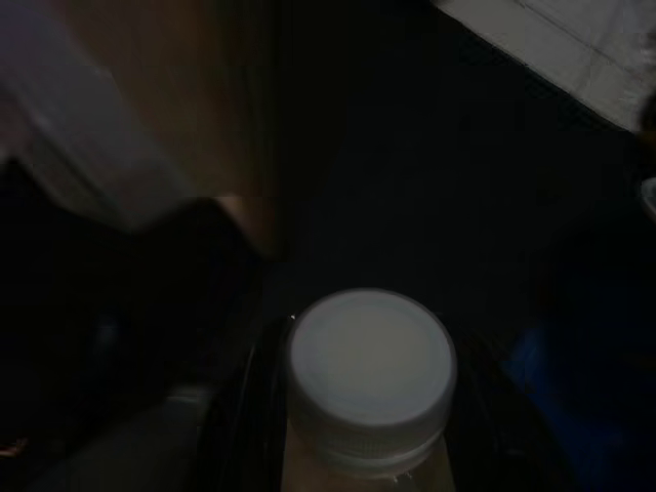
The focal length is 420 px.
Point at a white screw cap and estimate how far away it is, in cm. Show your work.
Location: (371, 369)
Edges: (288, 384), (455, 384)
Span in the image = 455 - 288 = 167 px
True span: about 3.0 cm
Depth = focal length * true span / span in the image = 420 * 3.0 / 167 = 7.5 cm
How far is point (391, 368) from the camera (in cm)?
7.7
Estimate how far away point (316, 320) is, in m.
0.085
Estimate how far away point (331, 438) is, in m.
0.073
